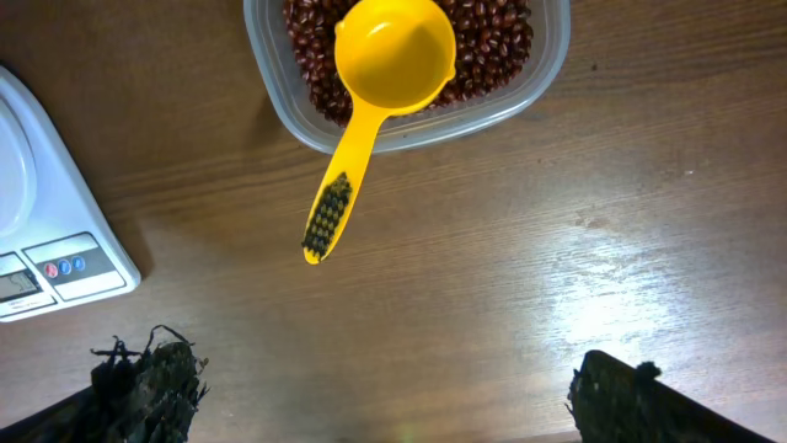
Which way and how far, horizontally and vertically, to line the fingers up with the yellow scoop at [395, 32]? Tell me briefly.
Shift 0.2 centimetres right and 7.4 centimetres up.
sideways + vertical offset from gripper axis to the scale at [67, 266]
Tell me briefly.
Shift 27.4 centimetres left and 10.2 centimetres down.
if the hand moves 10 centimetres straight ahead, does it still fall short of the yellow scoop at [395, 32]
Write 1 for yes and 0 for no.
1
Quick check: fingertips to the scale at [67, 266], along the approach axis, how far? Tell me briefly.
21.3 centimetres more.
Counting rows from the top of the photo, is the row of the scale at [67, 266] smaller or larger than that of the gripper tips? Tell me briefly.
The row number is smaller for the scale at [67, 266].
